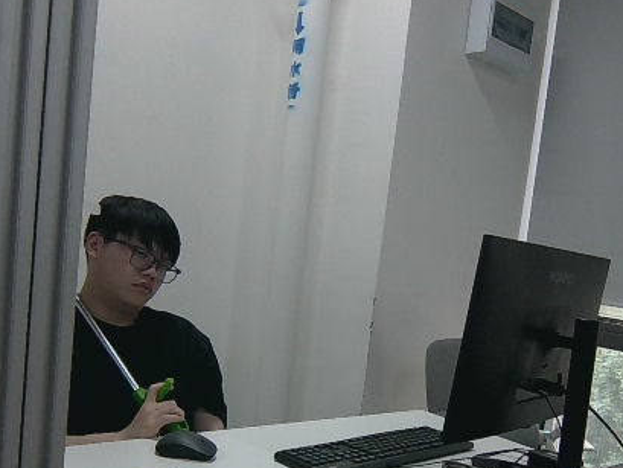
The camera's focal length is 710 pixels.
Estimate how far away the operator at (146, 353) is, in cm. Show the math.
Actual span ≈ 49.5 cm
Opposite edges: (146, 200), (146, 438)
Span in the image = 438 − 200 = 238 px
Depth = focal length × actual span ÷ span in the image = 710 × 49.5 ÷ 238 = 147.7 cm
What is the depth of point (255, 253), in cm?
280.0
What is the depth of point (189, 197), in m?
2.67
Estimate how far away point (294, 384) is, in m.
2.73
